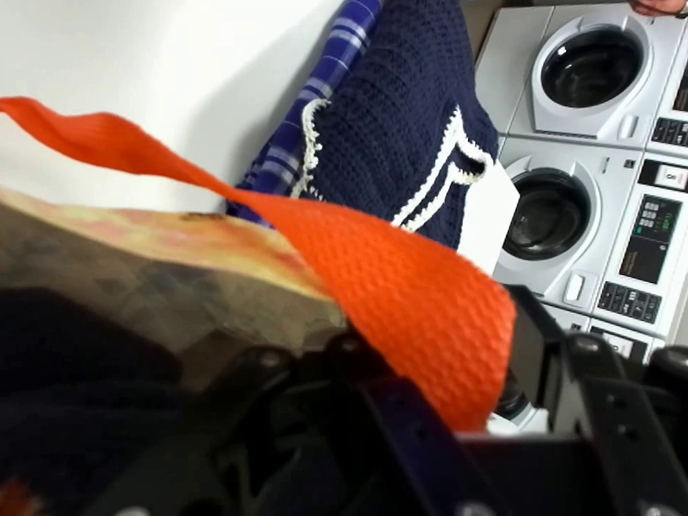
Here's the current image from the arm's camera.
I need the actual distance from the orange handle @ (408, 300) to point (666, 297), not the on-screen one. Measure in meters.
2.20

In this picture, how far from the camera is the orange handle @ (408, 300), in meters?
0.13

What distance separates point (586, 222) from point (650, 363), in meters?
2.28

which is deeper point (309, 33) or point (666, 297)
point (666, 297)

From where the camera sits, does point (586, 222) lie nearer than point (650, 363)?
nope

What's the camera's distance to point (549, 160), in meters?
2.33

